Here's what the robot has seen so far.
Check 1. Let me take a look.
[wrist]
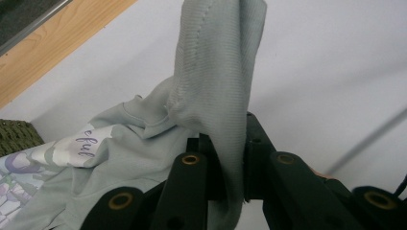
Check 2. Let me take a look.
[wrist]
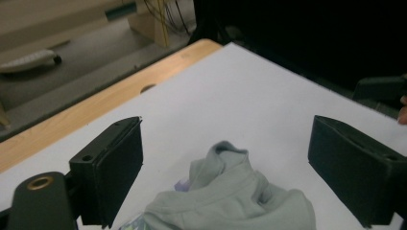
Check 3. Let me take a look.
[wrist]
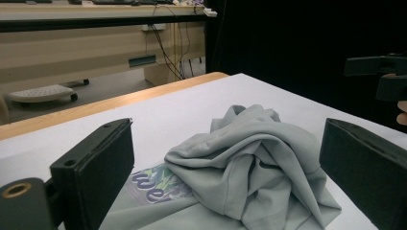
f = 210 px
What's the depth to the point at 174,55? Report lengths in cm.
163.5 centimetres

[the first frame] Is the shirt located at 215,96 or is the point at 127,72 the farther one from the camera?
The point at 127,72

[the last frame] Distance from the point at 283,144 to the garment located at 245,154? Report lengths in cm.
3.8 centimetres

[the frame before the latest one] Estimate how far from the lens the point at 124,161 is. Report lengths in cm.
7.8 centimetres

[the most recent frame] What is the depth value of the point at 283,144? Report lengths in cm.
20.0 centimetres

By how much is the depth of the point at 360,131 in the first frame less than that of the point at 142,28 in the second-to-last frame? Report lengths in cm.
146.5 centimetres

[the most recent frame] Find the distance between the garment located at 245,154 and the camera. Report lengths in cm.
21.1 centimetres

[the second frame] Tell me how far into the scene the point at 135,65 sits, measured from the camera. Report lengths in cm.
152.1 centimetres

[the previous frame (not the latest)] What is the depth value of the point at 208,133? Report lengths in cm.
36.2 centimetres

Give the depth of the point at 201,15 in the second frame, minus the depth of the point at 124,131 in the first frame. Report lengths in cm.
95.3 centimetres

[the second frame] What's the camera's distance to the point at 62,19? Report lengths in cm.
111.7 centimetres

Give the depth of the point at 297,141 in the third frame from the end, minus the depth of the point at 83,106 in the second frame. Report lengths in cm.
-13.8 centimetres

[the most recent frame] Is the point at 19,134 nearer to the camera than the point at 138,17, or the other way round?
The point at 19,134

